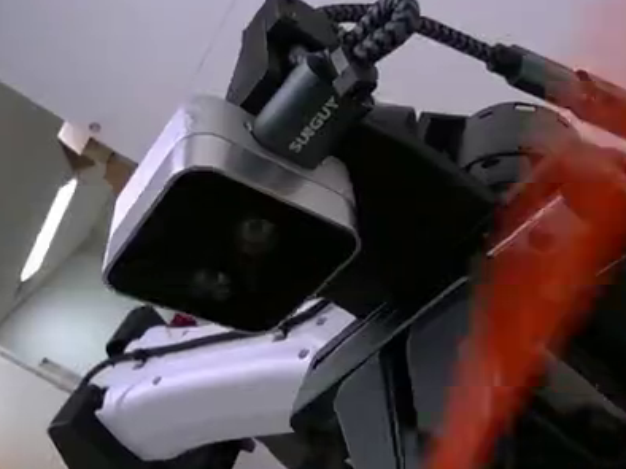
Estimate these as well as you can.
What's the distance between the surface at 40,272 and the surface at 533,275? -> about 477.3 cm
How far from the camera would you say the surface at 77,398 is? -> about 36.0 cm
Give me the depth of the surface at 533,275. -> about 13.2 cm
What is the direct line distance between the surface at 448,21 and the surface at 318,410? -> about 64.1 cm
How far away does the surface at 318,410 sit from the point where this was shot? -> about 15.9 cm
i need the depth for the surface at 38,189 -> about 419.4 cm
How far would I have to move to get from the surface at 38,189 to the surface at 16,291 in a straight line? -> about 72.9 cm
